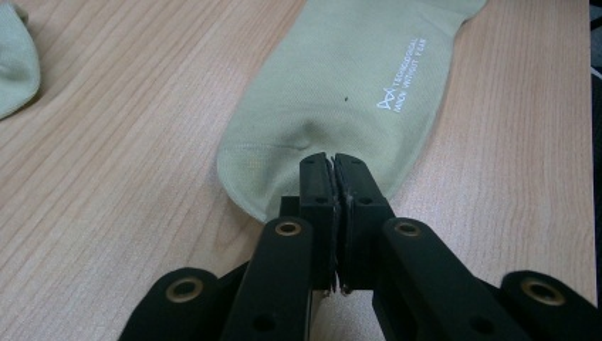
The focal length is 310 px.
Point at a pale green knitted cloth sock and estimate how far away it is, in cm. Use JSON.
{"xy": [344, 95], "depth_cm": 13.1}
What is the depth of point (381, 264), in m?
0.072
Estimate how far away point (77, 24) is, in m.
0.144
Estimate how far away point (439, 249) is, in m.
0.063
